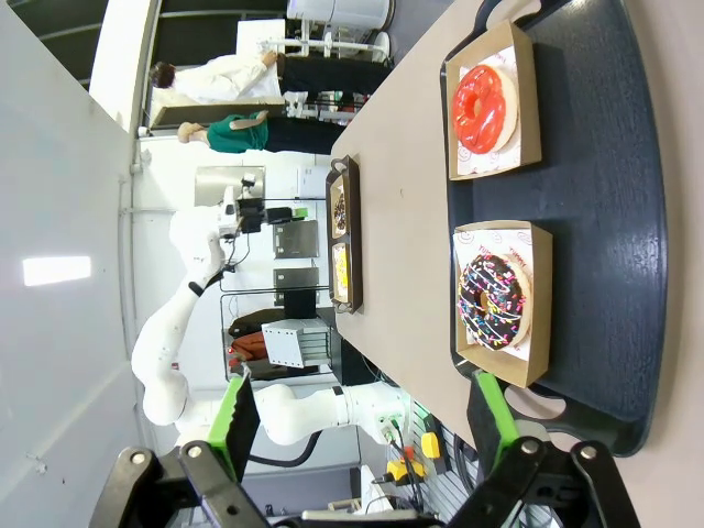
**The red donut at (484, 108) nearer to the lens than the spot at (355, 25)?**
Yes.

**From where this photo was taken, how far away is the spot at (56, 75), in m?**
2.126

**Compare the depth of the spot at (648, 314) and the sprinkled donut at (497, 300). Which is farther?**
sprinkled donut at (497, 300)

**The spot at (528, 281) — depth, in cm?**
32.0

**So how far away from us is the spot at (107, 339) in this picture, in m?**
3.253

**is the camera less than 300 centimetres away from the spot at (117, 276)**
No.

